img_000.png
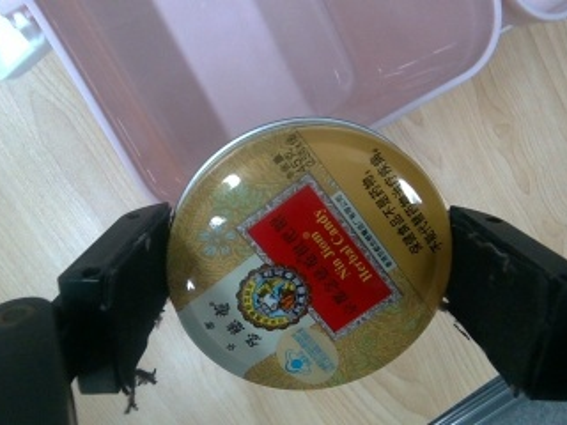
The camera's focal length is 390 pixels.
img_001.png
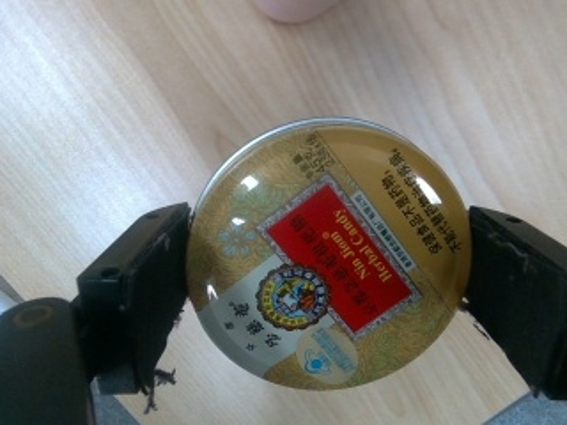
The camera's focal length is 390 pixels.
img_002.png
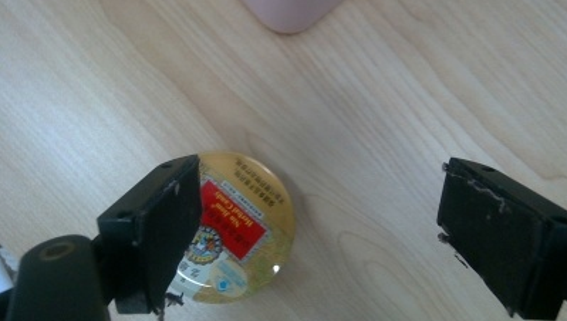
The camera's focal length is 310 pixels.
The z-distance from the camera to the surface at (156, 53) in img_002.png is 17.4cm.
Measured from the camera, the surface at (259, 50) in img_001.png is 18.8cm away.
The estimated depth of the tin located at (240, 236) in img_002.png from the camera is 14.4cm.
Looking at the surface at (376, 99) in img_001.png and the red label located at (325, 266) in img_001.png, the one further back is the surface at (376, 99) in img_001.png.
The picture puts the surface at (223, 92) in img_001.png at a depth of 19.0cm.
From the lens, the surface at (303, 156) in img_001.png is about 8.1cm away.
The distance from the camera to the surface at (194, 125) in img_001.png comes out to 19.1cm.
